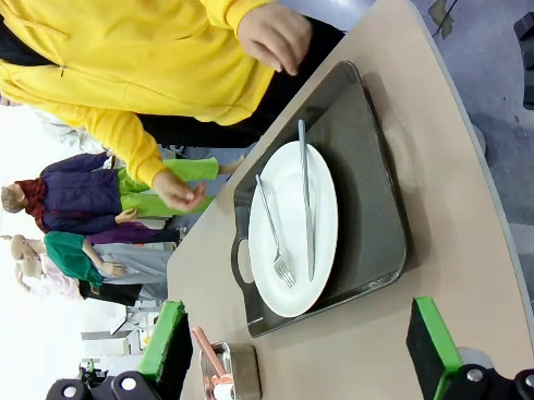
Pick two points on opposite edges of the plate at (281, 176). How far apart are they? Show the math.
Real span ≈ 24.8 cm
Edge pixels: (286, 316), (299, 148)
Span in the image = √((299 - 286)² + (316 - 148)²) = 169 px
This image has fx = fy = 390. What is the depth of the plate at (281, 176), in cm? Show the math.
Distance from the camera = focal length × real span / span in the image = 390 × 24.8 / 169 = 57.2 cm
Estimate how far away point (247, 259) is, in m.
0.74
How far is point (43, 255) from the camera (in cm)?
232.5
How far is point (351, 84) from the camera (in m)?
0.50
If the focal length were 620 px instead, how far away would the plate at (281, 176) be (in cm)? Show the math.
Distance from the camera = focal length × real span / span in the image = 620 × 24.8 / 169 = 91.0 cm
